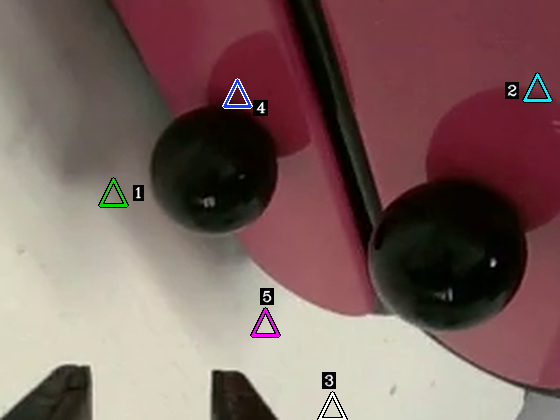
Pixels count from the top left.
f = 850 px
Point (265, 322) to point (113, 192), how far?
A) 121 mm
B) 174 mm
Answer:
A
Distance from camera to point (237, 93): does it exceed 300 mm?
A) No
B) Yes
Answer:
A
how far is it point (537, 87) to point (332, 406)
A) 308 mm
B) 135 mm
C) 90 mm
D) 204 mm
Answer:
A
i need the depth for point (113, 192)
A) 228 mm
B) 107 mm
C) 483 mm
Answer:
A
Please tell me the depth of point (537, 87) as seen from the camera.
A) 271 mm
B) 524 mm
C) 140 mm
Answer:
C
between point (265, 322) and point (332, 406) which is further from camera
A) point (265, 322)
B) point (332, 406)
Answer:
B
